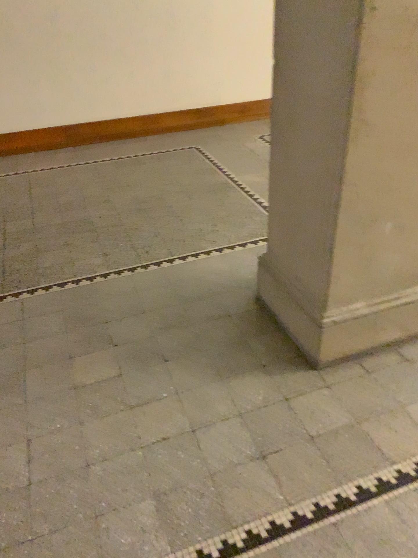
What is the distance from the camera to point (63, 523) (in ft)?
4.85

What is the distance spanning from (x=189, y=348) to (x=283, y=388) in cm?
48

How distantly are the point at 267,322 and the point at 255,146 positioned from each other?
109 inches

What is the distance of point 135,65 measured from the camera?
4766 mm

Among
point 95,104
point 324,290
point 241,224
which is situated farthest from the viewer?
point 95,104

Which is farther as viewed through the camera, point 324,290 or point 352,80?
point 324,290

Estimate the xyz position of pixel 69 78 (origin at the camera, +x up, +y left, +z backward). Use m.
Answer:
(1.95, 1.39, -4.62)

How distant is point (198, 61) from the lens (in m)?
4.98

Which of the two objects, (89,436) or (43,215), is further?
(43,215)

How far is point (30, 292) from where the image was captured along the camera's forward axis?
2611 mm

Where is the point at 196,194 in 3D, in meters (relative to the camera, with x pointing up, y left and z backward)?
(0.63, 0.10, -3.71)

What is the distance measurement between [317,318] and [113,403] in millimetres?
915

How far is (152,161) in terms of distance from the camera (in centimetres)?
439

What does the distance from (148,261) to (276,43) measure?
4.85 feet

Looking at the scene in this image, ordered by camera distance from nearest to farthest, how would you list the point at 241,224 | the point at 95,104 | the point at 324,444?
the point at 324,444, the point at 241,224, the point at 95,104

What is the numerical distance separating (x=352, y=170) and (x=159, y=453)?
121cm

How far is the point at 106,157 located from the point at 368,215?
11.2 ft

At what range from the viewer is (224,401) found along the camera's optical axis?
1880mm

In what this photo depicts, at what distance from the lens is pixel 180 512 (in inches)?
58.7

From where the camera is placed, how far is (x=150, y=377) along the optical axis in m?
2.01

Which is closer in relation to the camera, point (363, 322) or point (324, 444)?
point (324, 444)

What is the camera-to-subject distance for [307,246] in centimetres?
195

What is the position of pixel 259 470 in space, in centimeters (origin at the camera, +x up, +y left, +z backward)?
(-69, -18, -161)
